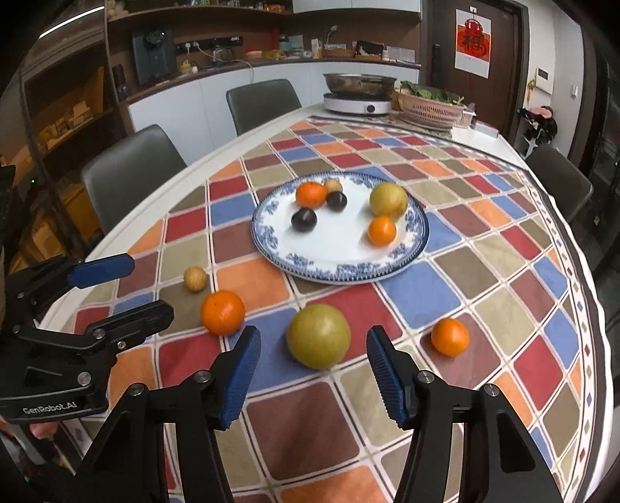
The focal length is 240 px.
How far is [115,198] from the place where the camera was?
22.23 inches

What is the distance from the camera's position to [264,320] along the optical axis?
0.208 metres

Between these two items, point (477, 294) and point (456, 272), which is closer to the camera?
point (477, 294)

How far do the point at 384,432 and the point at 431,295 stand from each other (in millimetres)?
137

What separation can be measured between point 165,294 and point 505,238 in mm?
455

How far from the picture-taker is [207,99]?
0.860 metres

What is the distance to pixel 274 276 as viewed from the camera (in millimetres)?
242

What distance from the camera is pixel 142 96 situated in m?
0.572

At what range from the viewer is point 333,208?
29.7 cm

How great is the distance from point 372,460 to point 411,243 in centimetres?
21.4

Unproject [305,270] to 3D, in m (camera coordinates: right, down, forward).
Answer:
(-0.008, 0.004, 0.228)

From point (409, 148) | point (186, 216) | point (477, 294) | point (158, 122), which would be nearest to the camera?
point (477, 294)

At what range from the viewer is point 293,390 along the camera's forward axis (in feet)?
0.542

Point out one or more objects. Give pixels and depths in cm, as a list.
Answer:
- checked tablecloth (484, 271): 23.0 cm

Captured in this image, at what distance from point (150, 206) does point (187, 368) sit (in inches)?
13.73

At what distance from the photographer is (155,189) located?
671 mm

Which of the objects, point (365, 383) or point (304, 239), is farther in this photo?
point (304, 239)

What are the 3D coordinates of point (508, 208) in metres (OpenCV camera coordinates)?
(0.354, -0.106, 0.318)
